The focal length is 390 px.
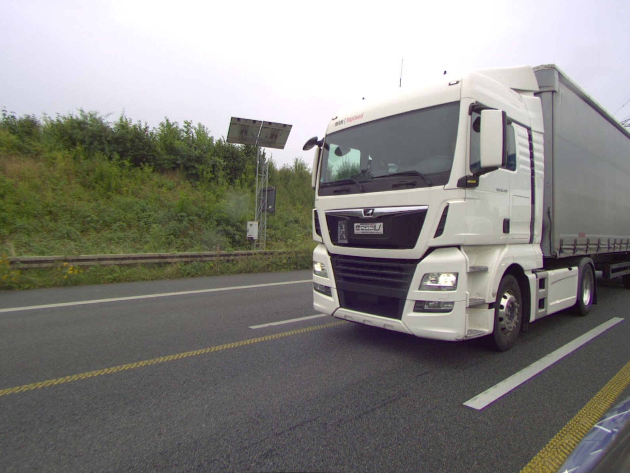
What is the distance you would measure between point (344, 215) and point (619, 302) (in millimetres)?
7363

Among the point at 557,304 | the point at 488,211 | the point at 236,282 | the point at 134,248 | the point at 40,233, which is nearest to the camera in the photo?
the point at 488,211

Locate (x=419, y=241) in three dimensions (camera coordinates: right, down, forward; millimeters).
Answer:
(1225, 56, 4667)

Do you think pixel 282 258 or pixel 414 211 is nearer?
pixel 414 211

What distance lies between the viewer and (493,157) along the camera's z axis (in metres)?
4.36

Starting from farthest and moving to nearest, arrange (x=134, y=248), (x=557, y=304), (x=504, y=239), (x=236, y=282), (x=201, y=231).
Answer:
(x=201, y=231) > (x=134, y=248) > (x=236, y=282) > (x=557, y=304) > (x=504, y=239)

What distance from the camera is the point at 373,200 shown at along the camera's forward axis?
17.0ft

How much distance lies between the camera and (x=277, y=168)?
30.3 metres

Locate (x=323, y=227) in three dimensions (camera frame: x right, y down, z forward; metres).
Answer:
(0.13, -0.13, 5.86)

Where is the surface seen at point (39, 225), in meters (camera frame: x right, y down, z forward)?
(-10.14, -0.40, 13.83)

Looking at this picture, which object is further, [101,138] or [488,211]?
[101,138]

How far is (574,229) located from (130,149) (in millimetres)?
19920

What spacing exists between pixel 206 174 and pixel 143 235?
725 cm

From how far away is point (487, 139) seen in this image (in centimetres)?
439

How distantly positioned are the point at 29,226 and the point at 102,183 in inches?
187

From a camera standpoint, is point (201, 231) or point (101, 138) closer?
point (201, 231)

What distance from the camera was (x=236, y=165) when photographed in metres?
24.9

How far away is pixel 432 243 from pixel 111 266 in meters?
9.89

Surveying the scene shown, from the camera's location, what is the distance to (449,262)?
4.45 meters

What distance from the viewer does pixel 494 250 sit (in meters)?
5.08

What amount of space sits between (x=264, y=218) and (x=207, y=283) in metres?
10.7

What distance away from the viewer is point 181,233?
16.9 m

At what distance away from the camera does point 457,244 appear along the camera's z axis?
4.44 metres
